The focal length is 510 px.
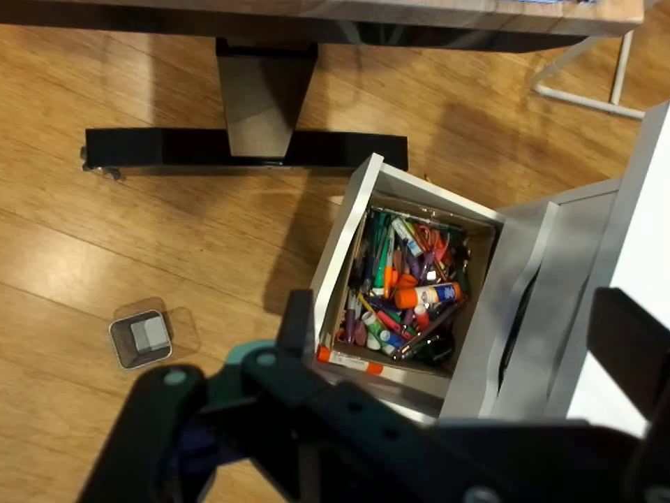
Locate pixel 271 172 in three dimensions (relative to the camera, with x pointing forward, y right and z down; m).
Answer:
(1.142, -0.141, -0.176)

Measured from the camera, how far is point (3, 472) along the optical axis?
1.031 meters

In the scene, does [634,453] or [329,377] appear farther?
[329,377]

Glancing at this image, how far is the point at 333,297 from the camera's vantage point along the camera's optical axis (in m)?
0.739

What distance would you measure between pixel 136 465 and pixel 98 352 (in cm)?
109.2

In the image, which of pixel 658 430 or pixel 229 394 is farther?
pixel 229 394

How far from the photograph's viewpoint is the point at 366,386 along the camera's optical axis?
756mm

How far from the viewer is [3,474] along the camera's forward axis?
1.031 metres

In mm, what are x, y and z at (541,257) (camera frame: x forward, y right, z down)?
(615, 252, 7)

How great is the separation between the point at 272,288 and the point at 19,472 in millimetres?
610

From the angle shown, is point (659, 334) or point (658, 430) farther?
point (659, 334)

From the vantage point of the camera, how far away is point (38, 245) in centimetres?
105.4

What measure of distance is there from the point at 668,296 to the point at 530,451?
1.534 feet

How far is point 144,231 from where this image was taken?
109.1cm

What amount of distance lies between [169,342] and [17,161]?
47.0cm

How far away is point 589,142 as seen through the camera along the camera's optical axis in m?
1.270

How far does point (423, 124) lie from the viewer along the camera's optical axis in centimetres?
121.3

